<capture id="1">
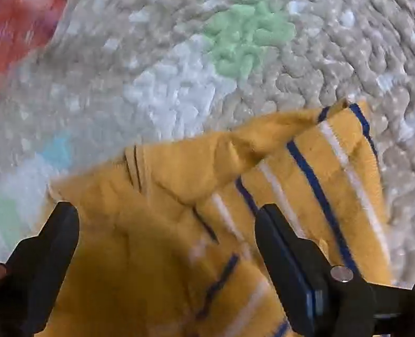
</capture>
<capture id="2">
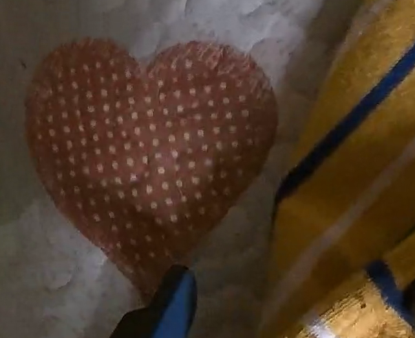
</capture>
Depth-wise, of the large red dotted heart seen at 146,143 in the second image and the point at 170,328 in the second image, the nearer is the point at 170,328 in the second image.
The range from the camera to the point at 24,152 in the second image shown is 13.8cm.
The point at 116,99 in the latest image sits 13.6cm from the camera.
